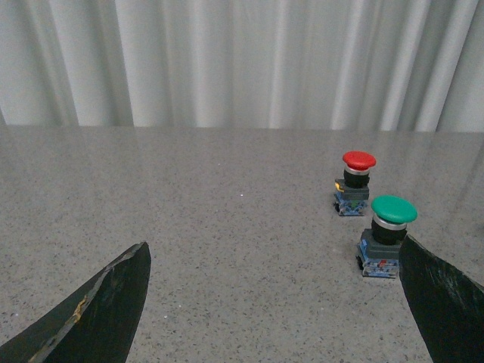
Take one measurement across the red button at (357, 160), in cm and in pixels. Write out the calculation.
Physical size ≈ 3.7 cm
Endpoints: (342, 158), (376, 163)
Size in the image = √((376 − 342)² + (163 − 158)²) = 34 px
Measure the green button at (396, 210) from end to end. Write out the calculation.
Physical size ≈ 3.7 cm
Endpoints: (373, 201), (415, 218)
Size in the image = √((415 − 373)² + (218 − 201)²) = 45 px
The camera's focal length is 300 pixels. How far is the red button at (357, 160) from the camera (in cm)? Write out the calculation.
Distance = focal length × physical size / size in the image = 300 × 3.7 / 34 = 32.6 cm
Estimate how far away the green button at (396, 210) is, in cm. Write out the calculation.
Distance = focal length × physical size / size in the image = 300 × 3.7 / 45 = 24.7 cm
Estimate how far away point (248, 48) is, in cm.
60.7
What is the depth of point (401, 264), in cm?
9.8
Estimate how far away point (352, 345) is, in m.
0.230
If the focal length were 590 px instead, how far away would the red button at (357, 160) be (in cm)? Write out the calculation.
Distance = focal length × physical size / size in the image = 590 × 3.7 / 34 = 64.2 cm
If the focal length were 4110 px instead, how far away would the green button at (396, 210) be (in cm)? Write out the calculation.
Distance = focal length × physical size / size in the image = 4110 × 3.7 / 45 = 337.9 cm
